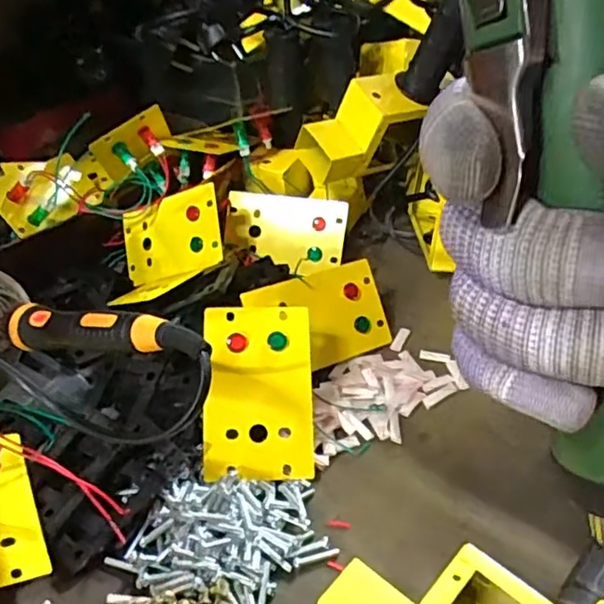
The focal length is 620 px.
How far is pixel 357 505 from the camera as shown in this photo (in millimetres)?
324

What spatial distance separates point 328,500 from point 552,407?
19.8 centimetres

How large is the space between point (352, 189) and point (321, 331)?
0.536 feet

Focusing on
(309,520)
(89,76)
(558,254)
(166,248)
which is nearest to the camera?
(558,254)

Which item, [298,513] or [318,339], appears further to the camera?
[318,339]

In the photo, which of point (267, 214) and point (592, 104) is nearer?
point (592, 104)

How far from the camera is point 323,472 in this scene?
33.8 cm

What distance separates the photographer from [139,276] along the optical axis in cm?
47.0

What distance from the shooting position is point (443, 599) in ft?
0.803

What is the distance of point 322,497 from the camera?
327 millimetres

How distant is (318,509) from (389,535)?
0.126ft

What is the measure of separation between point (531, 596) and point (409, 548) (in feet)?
0.237

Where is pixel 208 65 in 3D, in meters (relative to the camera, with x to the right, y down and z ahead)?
(-0.076, -0.194, 0.508)

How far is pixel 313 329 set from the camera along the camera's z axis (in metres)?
0.388

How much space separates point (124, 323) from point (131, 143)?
22.6cm

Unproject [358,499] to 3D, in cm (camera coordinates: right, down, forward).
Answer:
(3.0, 10.4, 32.6)

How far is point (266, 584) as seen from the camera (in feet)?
0.949

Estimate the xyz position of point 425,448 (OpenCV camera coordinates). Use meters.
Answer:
(0.071, 0.084, 0.353)

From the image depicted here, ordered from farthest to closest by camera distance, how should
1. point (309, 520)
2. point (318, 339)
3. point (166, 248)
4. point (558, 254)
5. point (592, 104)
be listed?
point (166, 248)
point (318, 339)
point (309, 520)
point (558, 254)
point (592, 104)

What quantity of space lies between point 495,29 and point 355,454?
25.8cm

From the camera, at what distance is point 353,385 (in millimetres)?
377

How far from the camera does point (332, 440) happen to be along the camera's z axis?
0.352 meters

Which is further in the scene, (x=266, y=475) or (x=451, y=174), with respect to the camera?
(x=266, y=475)
